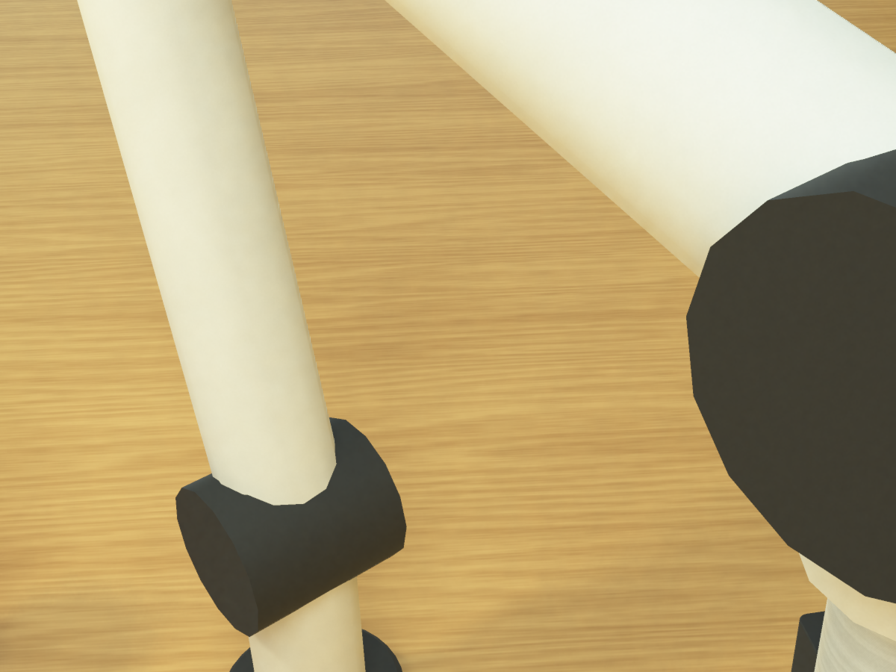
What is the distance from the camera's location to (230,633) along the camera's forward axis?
83.4cm

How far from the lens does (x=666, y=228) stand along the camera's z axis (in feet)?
0.926

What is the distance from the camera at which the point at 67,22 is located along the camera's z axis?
6.468 ft

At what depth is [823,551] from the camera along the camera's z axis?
0.255m

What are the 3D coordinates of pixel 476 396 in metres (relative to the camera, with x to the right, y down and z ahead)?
(0.027, 0.056, 1.065)

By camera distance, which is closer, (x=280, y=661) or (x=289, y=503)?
(x=289, y=503)

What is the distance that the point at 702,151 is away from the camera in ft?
0.864

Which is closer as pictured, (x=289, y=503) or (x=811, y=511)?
(x=811, y=511)

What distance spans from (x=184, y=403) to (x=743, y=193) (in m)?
0.870

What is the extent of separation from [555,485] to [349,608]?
315mm

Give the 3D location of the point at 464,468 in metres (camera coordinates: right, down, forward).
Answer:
(0.014, 0.113, 0.981)

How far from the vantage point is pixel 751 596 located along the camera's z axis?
2.801 feet

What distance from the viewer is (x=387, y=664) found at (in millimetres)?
764

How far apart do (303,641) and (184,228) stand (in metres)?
0.261

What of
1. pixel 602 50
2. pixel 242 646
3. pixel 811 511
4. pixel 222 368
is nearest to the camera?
pixel 811 511

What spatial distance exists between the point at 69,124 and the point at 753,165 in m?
1.502

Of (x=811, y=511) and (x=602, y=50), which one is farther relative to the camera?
(x=602, y=50)

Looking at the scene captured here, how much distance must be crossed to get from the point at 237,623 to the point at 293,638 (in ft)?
0.122

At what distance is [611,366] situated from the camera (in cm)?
110.0

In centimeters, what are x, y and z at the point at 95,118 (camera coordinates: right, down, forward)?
(-49.8, -30.7, 162.5)

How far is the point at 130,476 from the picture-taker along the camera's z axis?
3.221ft

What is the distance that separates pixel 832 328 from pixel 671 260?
41.35 inches

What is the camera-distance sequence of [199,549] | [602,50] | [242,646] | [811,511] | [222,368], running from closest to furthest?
[811,511], [602,50], [222,368], [199,549], [242,646]
